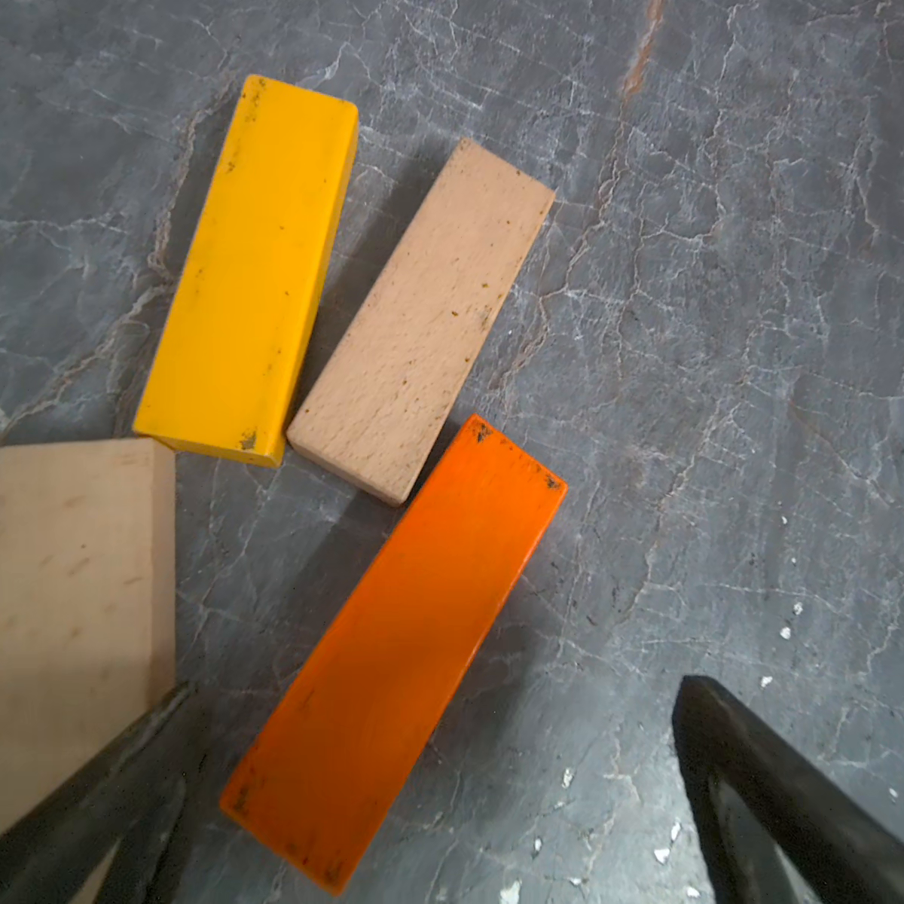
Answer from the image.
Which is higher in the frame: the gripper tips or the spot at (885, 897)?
The gripper tips are higher in the frame.
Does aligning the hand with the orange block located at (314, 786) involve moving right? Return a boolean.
False
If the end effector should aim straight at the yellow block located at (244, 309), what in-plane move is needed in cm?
Approximately 4.5 centimetres left and 6.0 centimetres up.
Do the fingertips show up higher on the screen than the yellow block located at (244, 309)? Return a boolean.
False.
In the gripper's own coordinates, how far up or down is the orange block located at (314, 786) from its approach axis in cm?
1.2 centimetres down.
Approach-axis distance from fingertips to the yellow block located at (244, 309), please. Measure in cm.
5.2 centimetres along the approach axis.
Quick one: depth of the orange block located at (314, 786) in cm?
It's roughly 9.6 centimetres from the lens.
